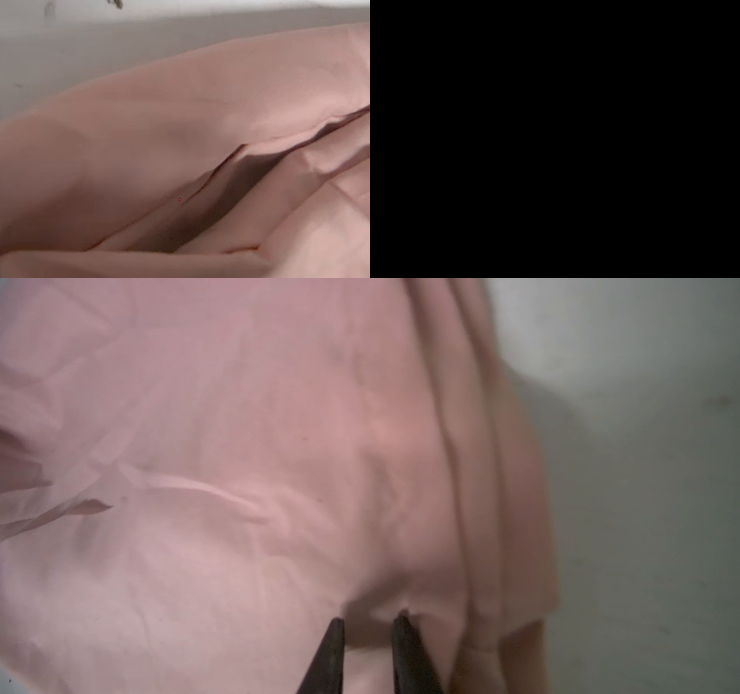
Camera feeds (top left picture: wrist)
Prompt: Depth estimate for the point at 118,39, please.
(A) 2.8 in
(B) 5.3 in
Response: (B)

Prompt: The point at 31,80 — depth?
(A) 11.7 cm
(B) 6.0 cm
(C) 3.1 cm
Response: (A)

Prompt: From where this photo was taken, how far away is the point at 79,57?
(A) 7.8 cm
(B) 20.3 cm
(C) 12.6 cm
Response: (C)

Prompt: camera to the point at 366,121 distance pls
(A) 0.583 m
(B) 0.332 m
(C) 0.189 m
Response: (C)

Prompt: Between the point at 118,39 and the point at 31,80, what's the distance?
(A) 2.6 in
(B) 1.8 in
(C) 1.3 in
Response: (C)

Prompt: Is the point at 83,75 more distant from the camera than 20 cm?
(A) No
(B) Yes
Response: (A)

